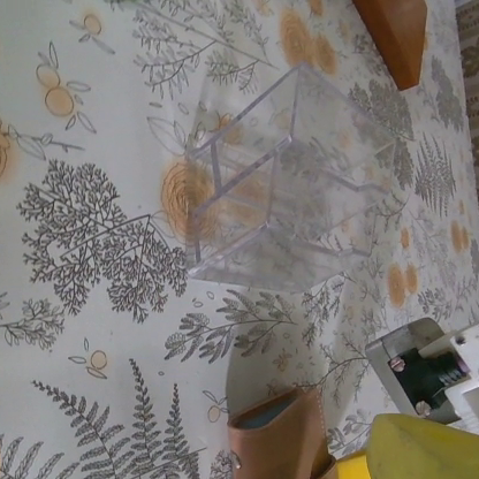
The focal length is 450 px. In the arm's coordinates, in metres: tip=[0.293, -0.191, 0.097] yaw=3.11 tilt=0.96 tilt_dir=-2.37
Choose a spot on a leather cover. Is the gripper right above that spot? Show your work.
Leather cover: at (282, 461)
Going straight down, the gripper lands at: (13, 411)
Offset right in the image ~ 0.129 m
Offset up in the image ~ -0.034 m
Image right, in the arm's axes = (cos(yaw), sin(yaw)) = (cos(3.11), sin(3.11)) = (-1.000, 0.032)
Image up, in the arm's axes = (-sin(yaw), cos(yaw)) = (-0.032, -1.000)
Move = offset right * image right + offset up * image up = 0.129 * (-1.000, 0.032) + (-0.034) * (-0.032, -1.000) = (-0.128, 0.038) m
Target = tip + move = (0.293, -0.191) + (-0.128, 0.038) = (0.165, -0.153) m
Length of the move = sqrt((-0.128)**2 + 0.038**2) = 0.134 m
Lined up (within 0.02 m)? 0.134 >= 0.02, so no
